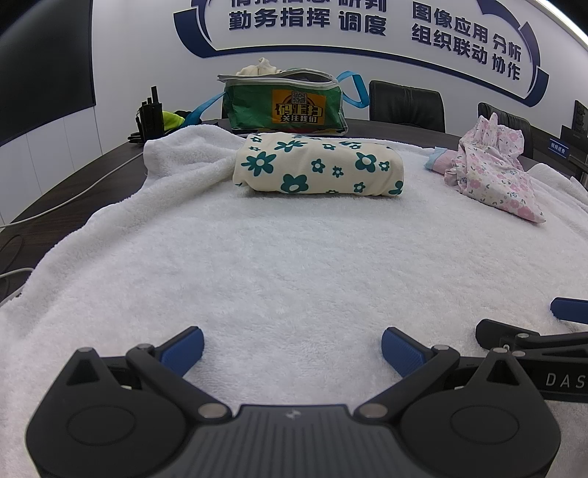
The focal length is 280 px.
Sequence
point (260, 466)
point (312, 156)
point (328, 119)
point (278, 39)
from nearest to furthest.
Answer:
point (260, 466) → point (312, 156) → point (328, 119) → point (278, 39)

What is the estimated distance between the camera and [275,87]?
0.506 metres

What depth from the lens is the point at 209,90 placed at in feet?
6.863

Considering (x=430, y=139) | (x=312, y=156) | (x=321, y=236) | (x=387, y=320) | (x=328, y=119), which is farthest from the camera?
(x=430, y=139)

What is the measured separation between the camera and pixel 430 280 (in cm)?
18.9

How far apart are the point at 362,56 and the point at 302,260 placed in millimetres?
2573

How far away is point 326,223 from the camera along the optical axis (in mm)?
250

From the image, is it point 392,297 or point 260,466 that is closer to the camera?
point 260,466

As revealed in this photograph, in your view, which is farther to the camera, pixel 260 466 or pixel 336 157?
pixel 336 157

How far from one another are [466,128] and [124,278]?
3096mm

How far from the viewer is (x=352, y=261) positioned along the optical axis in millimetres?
205

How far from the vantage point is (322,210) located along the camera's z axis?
27.1 centimetres

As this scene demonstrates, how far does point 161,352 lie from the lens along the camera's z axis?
0.319 ft

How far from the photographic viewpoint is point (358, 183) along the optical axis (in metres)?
0.281

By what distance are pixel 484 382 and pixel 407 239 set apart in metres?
0.187

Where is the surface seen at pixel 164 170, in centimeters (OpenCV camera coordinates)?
(-17.0, -12.4, 31.3)

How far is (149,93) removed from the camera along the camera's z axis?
80.15 inches

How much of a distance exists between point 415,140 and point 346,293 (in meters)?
0.627

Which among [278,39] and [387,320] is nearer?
[387,320]

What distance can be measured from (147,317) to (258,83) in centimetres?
55.7

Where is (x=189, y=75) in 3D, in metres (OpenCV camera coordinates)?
(-0.995, -1.786, 1.981)

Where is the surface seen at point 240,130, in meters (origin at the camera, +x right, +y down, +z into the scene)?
(-0.126, -0.310, 0.570)

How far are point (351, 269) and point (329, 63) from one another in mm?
2519
